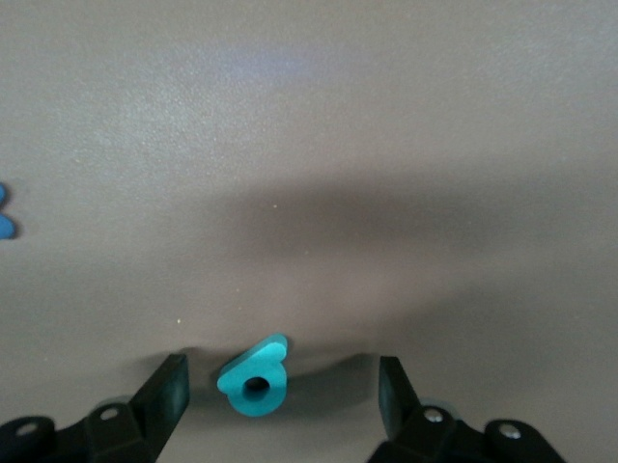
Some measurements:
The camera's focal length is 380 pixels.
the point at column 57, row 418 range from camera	157 millimeters
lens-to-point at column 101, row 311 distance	150 millimeters
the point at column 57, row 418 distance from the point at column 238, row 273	101 millimeters
